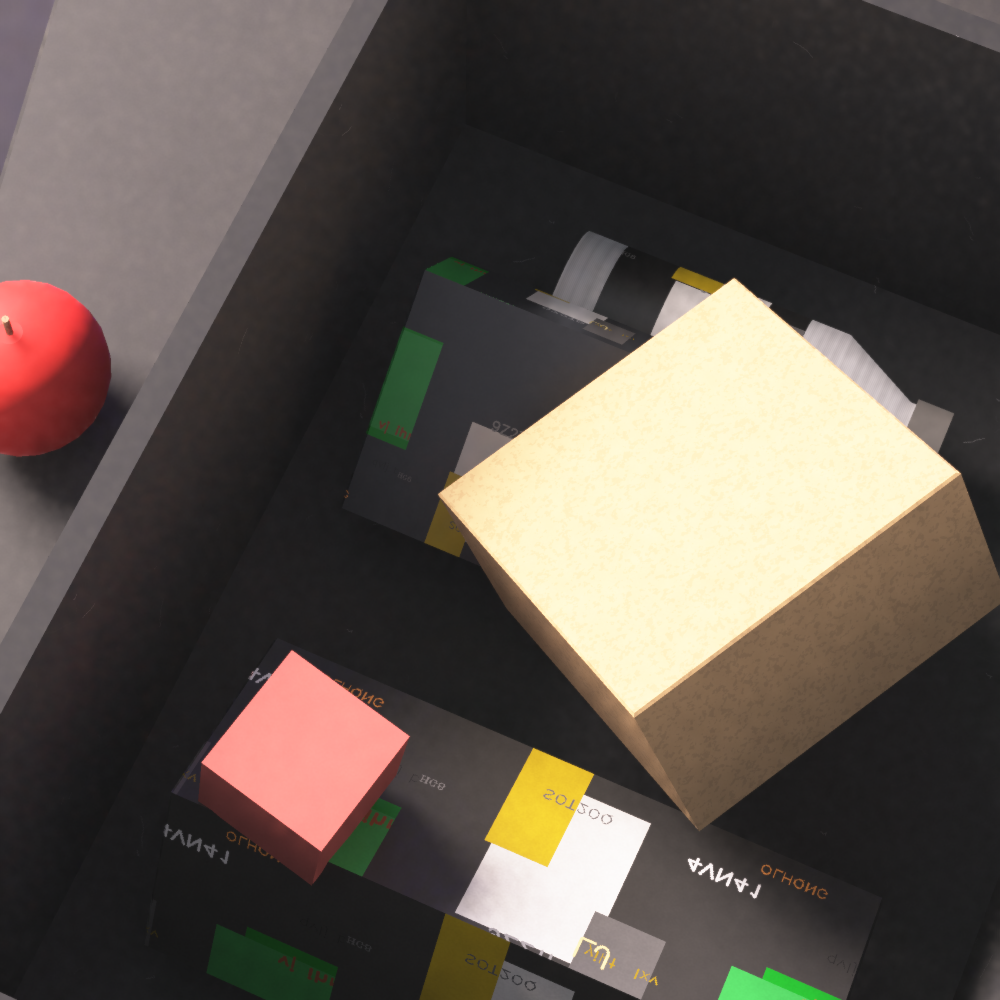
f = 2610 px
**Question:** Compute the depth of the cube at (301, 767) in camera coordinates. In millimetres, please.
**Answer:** 739 millimeters

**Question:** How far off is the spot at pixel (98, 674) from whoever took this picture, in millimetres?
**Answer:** 793 millimeters

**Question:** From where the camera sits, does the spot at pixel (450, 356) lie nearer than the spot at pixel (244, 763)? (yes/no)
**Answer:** no

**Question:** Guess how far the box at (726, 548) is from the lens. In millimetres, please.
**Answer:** 748 millimeters

